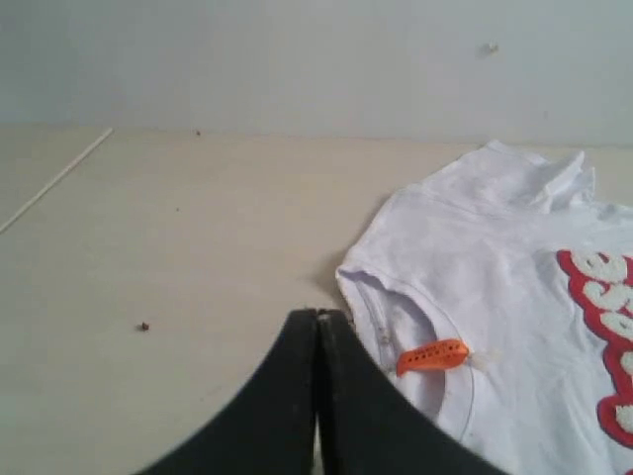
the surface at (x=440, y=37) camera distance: 60.4 cm.
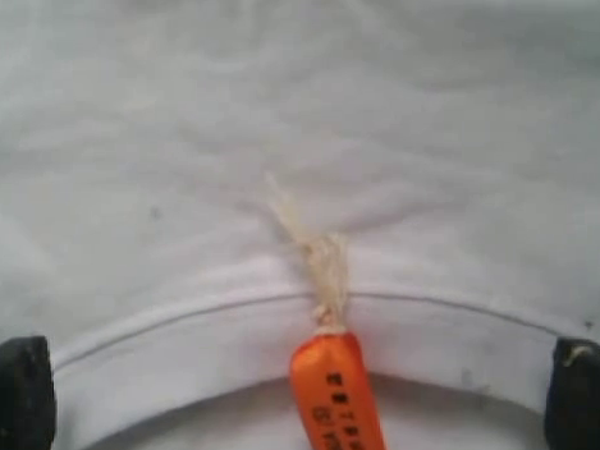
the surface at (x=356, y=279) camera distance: 13.4 cm.
